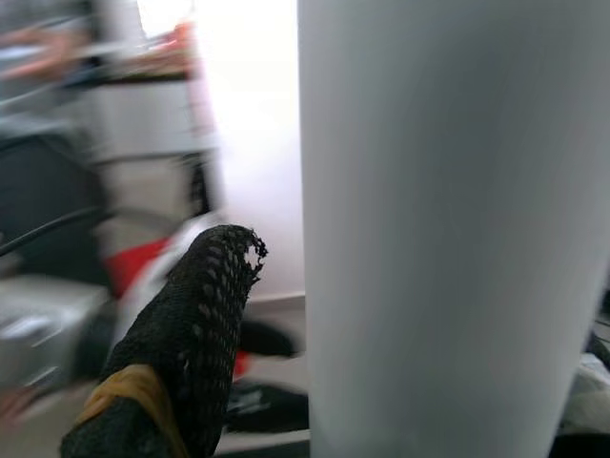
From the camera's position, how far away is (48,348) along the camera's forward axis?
224mm

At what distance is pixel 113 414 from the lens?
0.10 meters

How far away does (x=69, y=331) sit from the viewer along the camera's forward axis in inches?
8.82

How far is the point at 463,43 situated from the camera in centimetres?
10.7
